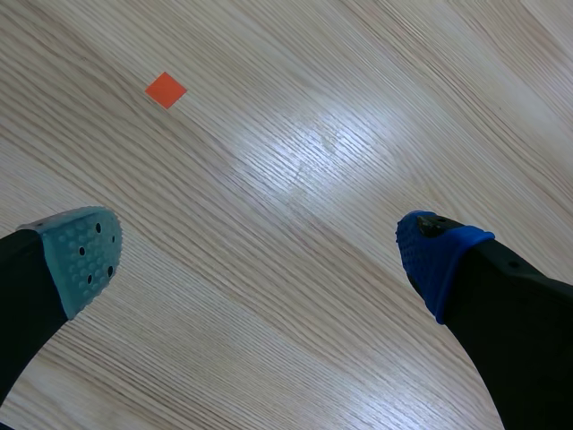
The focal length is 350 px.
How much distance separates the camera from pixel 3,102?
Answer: The camera is 8.0 inches from pixel 3,102.
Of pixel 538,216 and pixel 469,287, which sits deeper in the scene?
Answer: Farther: pixel 538,216
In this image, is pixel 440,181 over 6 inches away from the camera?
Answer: Yes.
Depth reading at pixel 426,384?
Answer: 11.0 inches.
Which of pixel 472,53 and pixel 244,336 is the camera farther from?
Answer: Looks like pixel 472,53.
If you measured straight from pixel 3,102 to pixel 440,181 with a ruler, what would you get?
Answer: roughly 12.7 inches
